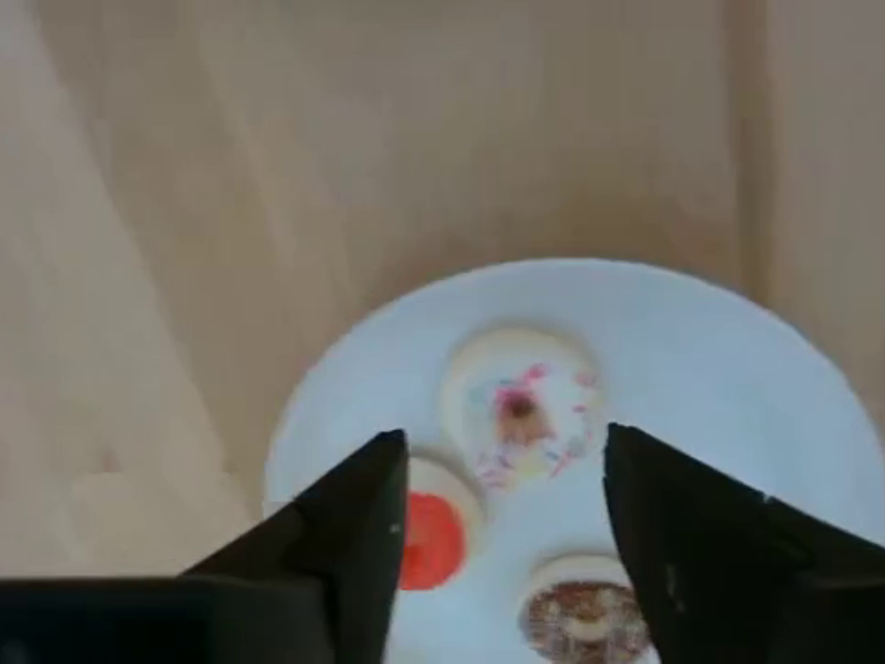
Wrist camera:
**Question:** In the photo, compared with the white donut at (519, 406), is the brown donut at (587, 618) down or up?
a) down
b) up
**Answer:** a

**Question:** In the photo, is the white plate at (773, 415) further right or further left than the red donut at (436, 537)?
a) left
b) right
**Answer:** b

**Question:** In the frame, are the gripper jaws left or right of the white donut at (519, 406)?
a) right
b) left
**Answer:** b

